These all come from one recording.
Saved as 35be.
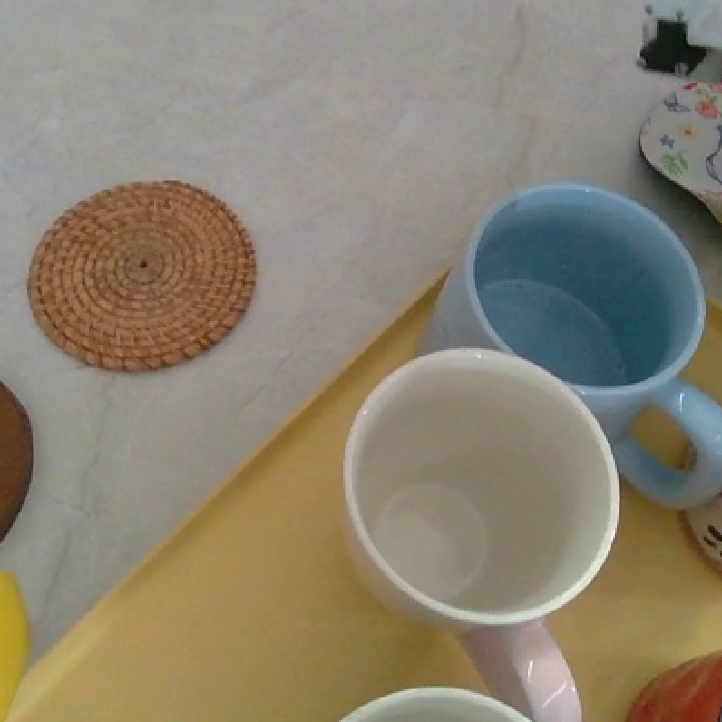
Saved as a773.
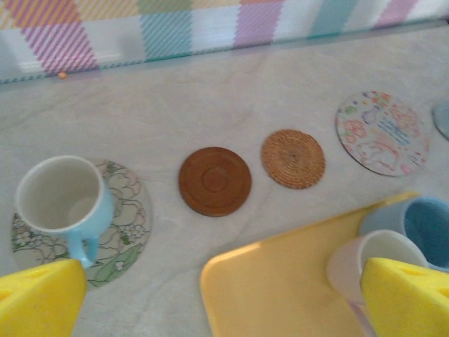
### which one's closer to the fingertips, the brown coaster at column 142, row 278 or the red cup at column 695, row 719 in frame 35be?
red cup

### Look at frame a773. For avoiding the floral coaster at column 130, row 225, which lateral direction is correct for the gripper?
right

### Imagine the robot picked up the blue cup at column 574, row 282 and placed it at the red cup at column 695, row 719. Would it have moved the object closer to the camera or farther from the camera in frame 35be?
closer

